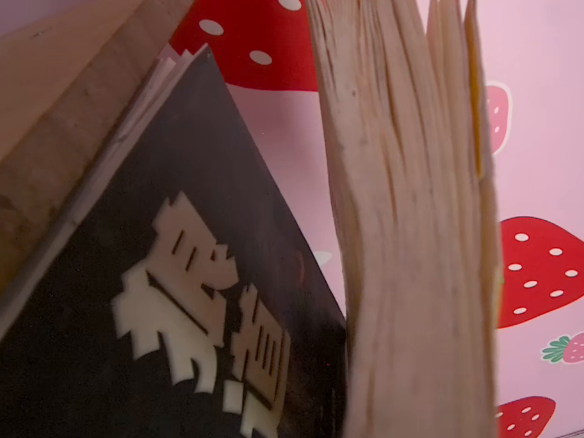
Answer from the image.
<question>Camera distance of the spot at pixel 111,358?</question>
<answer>11.5 cm.</answer>
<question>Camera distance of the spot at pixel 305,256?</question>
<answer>23.5 cm.</answer>
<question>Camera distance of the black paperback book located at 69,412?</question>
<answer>10.4 cm.</answer>
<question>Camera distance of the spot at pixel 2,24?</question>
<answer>31.9 cm.</answer>
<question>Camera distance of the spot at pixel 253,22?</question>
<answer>30.2 cm.</answer>
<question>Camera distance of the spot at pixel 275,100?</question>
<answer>33.8 cm.</answer>
